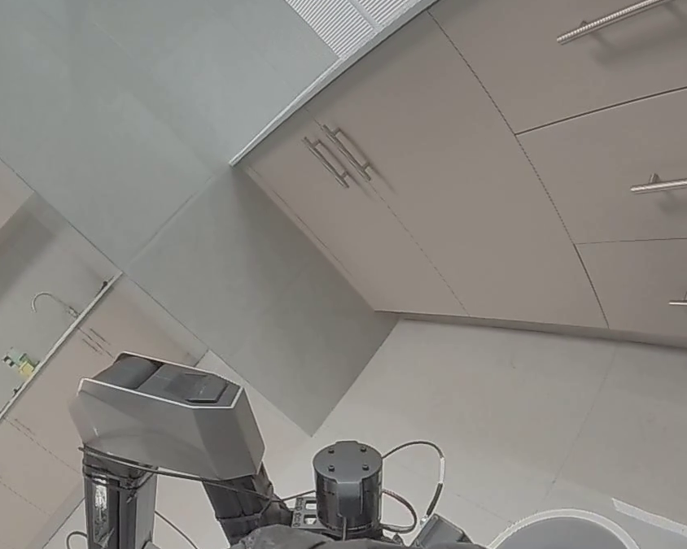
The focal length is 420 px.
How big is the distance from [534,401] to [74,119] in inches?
52.82

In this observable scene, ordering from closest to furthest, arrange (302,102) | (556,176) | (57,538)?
(556,176)
(302,102)
(57,538)

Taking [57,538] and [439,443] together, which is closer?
[439,443]

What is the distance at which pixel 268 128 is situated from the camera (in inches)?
38.63

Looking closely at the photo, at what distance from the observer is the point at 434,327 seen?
1374 mm

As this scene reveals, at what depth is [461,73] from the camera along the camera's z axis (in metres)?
0.605

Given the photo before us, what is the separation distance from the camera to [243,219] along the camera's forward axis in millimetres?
1219

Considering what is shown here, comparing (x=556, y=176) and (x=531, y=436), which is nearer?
(x=556, y=176)

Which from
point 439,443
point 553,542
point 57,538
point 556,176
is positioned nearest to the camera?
point 553,542

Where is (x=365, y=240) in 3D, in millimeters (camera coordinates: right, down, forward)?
(61, -91, 1141)

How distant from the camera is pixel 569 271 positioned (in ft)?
2.526

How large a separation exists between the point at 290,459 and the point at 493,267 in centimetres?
88.5

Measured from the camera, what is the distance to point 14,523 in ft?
6.017

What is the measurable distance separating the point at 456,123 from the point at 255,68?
82.6cm

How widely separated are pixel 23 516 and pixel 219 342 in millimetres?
2207

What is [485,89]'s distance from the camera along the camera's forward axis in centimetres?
60.2

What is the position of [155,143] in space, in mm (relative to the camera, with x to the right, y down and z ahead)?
(-503, -378, 1082)

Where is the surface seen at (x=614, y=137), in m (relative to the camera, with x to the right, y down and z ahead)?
(0.366, -0.188, 0.531)

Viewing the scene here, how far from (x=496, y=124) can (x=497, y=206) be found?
0.174 metres

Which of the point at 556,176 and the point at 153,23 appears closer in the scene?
the point at 556,176

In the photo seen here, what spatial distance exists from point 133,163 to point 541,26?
984 mm

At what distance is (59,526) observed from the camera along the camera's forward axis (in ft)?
6.525

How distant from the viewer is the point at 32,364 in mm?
2248
